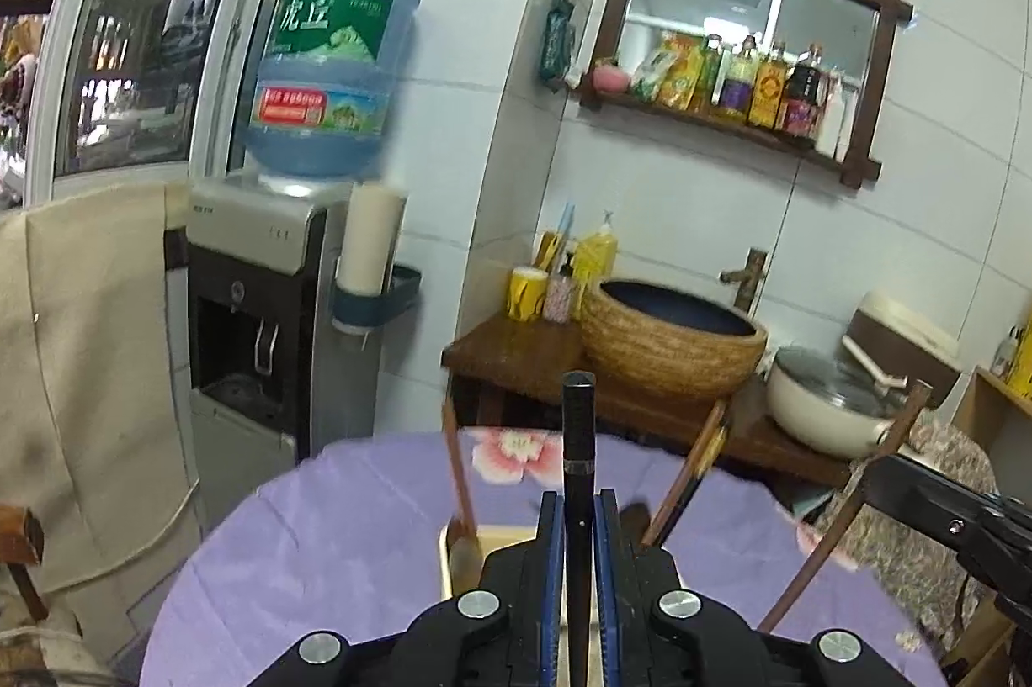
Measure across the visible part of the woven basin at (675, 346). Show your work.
Physical span: about 35.0 cm
Edges: (579, 312), (754, 370)
Apparent span = sqrt((754 - 579)^2 + (370 - 312)^2) = 184 px
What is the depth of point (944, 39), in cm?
88.0
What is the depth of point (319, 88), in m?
0.642
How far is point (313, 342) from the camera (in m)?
0.768
